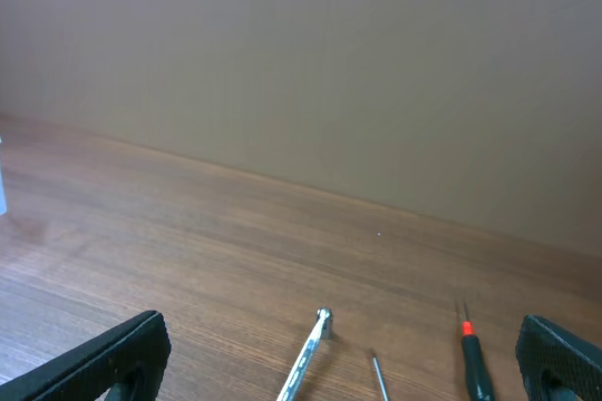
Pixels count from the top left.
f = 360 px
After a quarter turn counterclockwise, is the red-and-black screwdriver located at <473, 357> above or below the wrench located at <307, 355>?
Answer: above
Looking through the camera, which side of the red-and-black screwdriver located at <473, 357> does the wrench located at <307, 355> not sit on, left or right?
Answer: right
